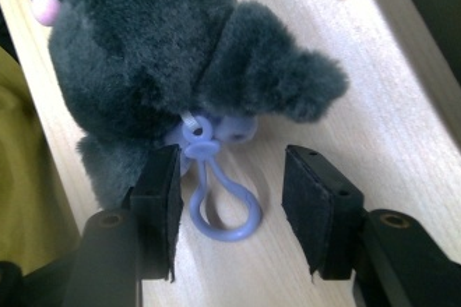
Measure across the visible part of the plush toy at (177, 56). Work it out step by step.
Real size ~ 7.0 cm
Opposite edges: (67, 104), (273, 15)
Size in pixels = sqrt((273 - 67)**2 + (104 - 15)**2) = 224 px
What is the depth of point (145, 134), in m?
0.091
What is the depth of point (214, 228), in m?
0.126
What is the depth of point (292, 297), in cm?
11.7
